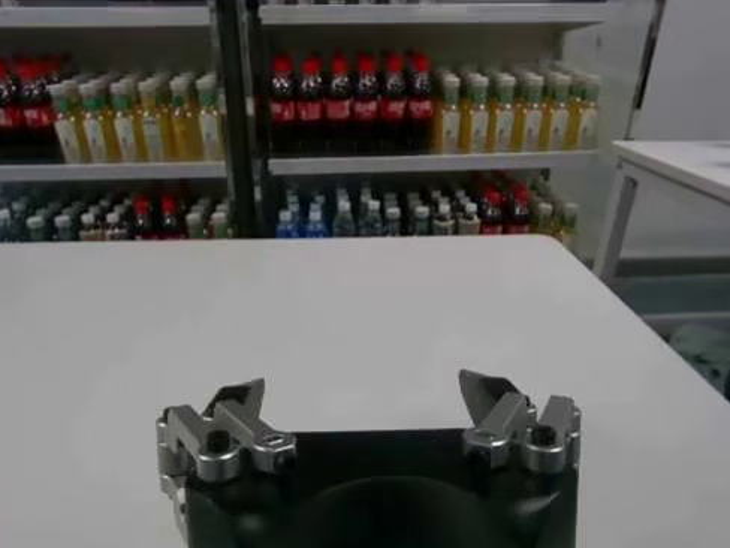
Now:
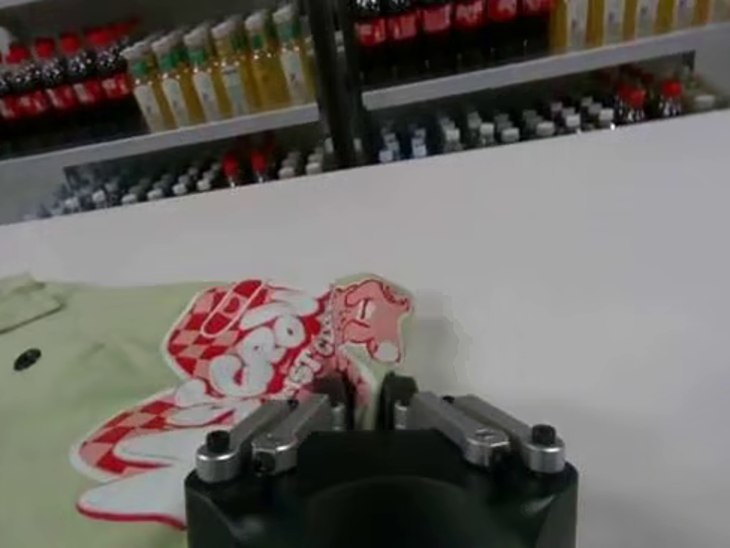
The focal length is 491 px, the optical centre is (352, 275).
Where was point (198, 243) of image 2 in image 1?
[79, 286]
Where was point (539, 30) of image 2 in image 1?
[421, 133]
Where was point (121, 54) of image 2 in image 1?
[47, 88]
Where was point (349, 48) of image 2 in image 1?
[259, 117]
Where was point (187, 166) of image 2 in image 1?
[99, 197]
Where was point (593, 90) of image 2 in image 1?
[467, 184]
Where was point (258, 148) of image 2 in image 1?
[169, 191]
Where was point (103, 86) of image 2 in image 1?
[25, 114]
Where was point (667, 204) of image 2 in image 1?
[412, 301]
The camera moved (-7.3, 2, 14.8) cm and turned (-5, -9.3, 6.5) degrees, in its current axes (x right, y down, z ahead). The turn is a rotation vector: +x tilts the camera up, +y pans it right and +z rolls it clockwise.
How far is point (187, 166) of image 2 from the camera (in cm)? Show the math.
In image 1: (99, 197)
Lens distortion: small
With the camera's turn undone = (99, 197) rotated by (5, 9.3, -6.5) degrees = (181, 183)
Disparity in y = 183 - 166 = 17 px
Pixels from centre = 183 - 275 = -92 px
Depth = (focal length × move down - pixels from centre × move ahead) / disparity = (491 × 2 - (-92) × 14.8) / 17 = (982 - (-1361.6)) / 17 = 2343.6 / 17 = 137.9 cm
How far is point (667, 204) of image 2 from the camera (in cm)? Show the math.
In image 1: (412, 301)
Lens distortion: small
With the camera's turn undone = (412, 301) rotated by (5, 9.3, -6.5) degrees = (495, 246)
Disparity in x = 495 - 667 = -172 px
Pixels from centre = 495 - 352 = 143 px
Depth = (focal length × move right - pixels from centre × move ahead) / disparity = (491 × (-7.3) - 143 × 14.8) / (-172) = (-3584.3 - 2116.4) / (-172) = -5700.7 / (-172) = 33.1 cm
